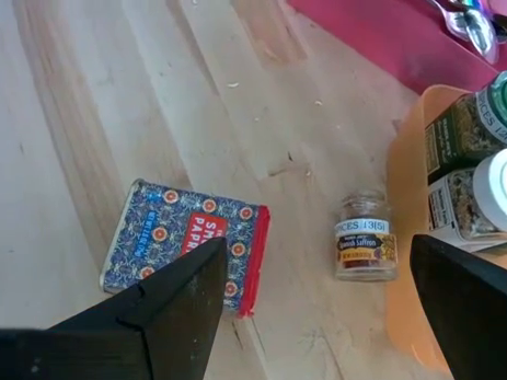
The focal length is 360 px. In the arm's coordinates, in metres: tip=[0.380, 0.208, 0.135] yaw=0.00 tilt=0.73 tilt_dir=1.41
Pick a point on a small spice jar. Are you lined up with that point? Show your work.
Small spice jar: pixel (367, 243)
Going straight down, the gripper lands at: (283, 298)
Offset right in the image ≈ 0.050 m
Offset up in the image ≈ 0.031 m
Image right, in the arm's axes = (cos(yaw), sin(yaw)) = (cos(0.00), sin(0.00)) = (1.000, 0.000)
Image up, in the arm's axes = (-sin(yaw), cos(yaw)) = (0.000, 1.000)
Move = offset right × image right + offset up × image up = 0.050 × (1.000, 0.000) + 0.031 × (0.000, 1.000) = (0.050, 0.031) m
New position = tip + move = (0.380, 0.208) + (0.050, 0.031) = (0.430, 0.239) m
Length of the move = √(0.050² + 0.031²) = 0.059 m
Lined up (within 0.02 m)? 0.059 ≥ 0.02, so no
